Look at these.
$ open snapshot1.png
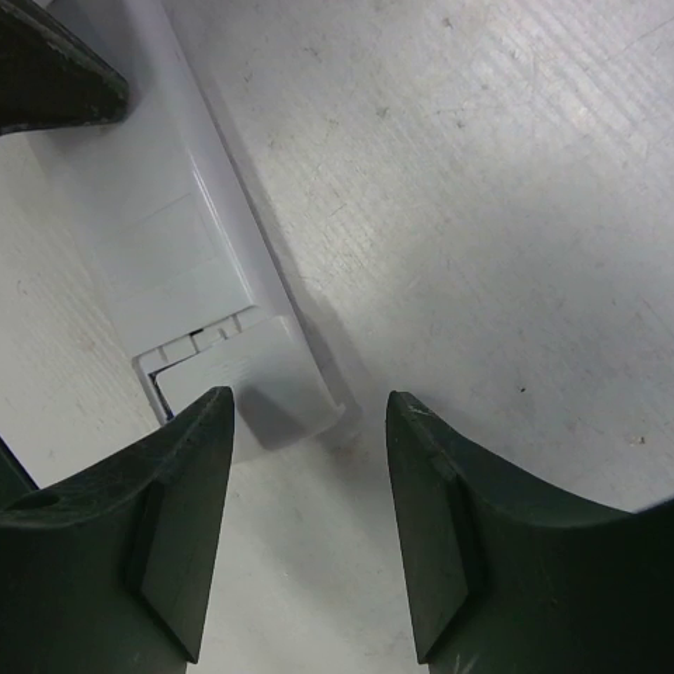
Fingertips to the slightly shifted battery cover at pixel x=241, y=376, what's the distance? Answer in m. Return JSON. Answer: {"value_m": 0.021}
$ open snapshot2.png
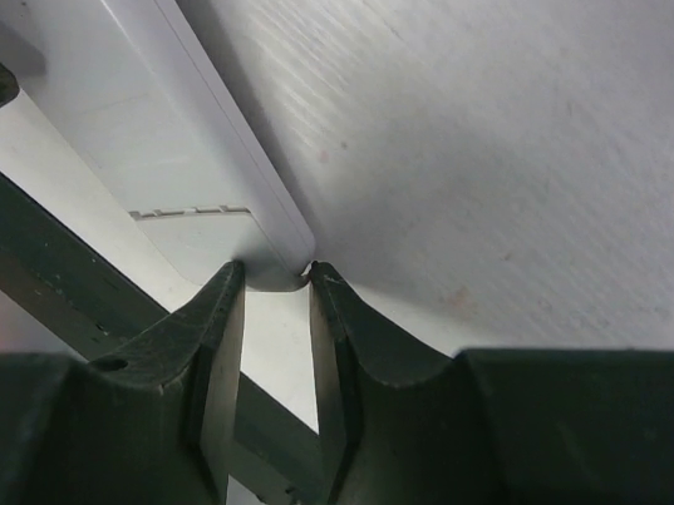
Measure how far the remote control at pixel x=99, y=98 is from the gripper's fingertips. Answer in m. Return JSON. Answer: {"value_m": 0.069}
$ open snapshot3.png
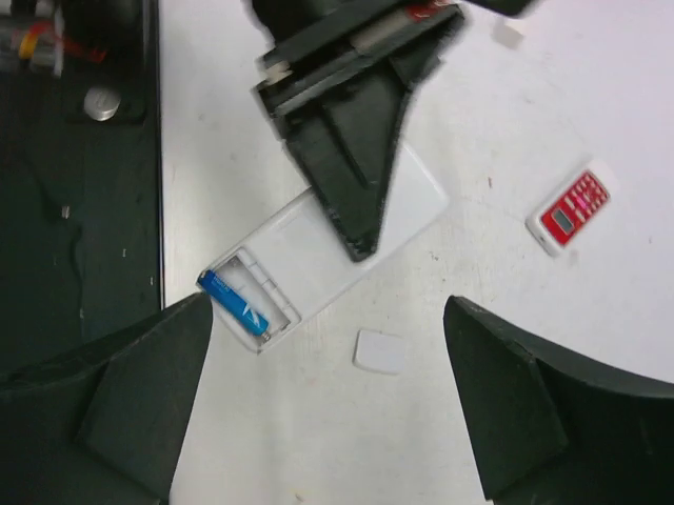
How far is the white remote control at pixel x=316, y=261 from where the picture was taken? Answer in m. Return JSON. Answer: {"value_m": 0.208}
